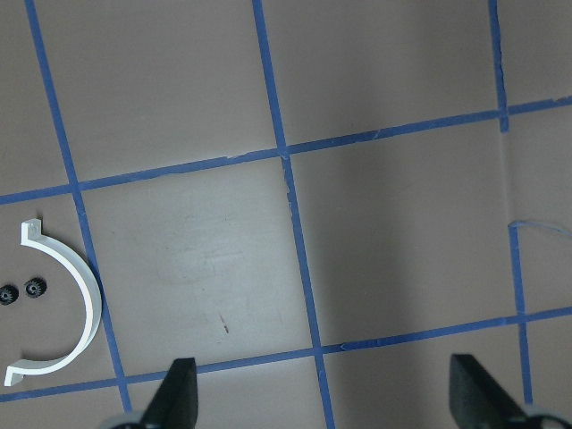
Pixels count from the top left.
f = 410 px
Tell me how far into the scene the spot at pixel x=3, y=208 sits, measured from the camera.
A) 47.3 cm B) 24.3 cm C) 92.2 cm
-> A) 47.3 cm
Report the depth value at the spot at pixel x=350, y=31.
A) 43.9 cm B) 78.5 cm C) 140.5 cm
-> A) 43.9 cm
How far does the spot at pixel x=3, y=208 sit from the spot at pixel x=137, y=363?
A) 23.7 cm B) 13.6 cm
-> A) 23.7 cm
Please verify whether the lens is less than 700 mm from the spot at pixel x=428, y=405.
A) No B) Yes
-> B) Yes
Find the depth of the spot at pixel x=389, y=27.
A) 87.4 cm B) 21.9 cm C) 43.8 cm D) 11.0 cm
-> C) 43.8 cm
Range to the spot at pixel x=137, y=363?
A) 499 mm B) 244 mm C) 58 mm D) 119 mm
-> A) 499 mm
